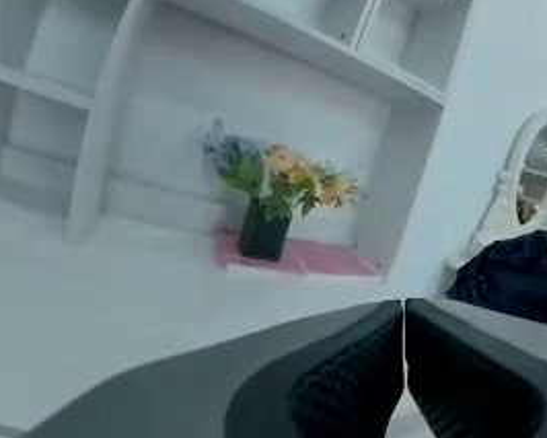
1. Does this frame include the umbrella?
no
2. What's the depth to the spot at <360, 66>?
Depth: 25.1 inches.
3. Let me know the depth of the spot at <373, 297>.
The camera is 29.9 inches from the spot at <373, 297>.
